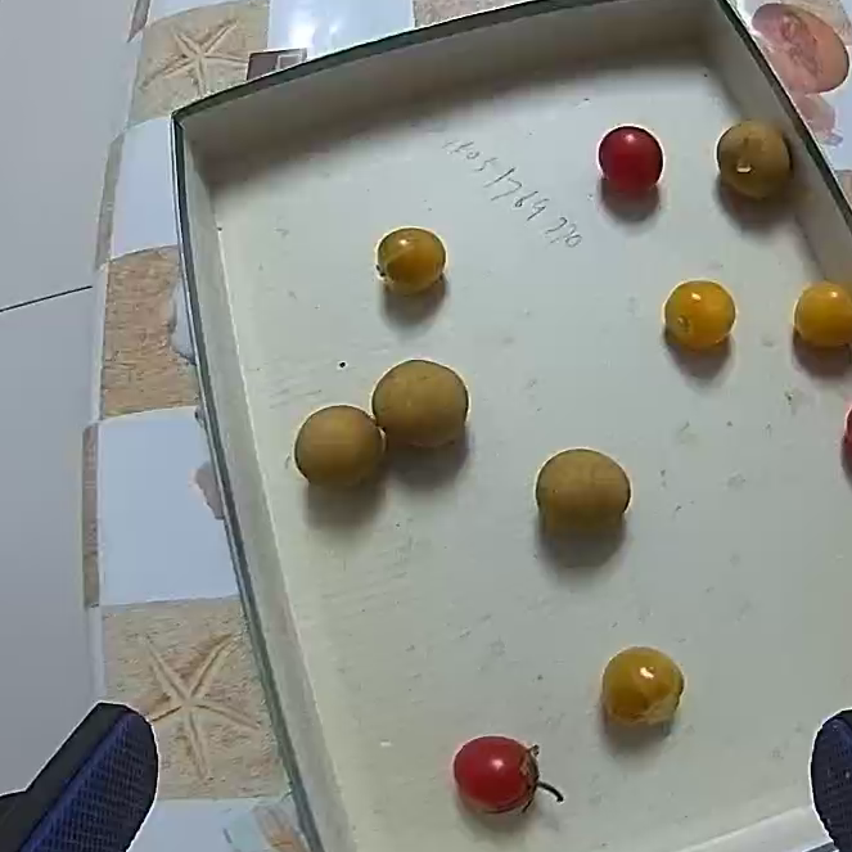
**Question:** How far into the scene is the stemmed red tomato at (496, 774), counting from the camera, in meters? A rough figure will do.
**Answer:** 0.21 meters

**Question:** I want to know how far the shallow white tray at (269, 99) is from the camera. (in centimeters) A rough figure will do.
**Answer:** 26 centimeters

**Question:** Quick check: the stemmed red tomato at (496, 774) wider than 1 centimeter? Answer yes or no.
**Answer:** yes

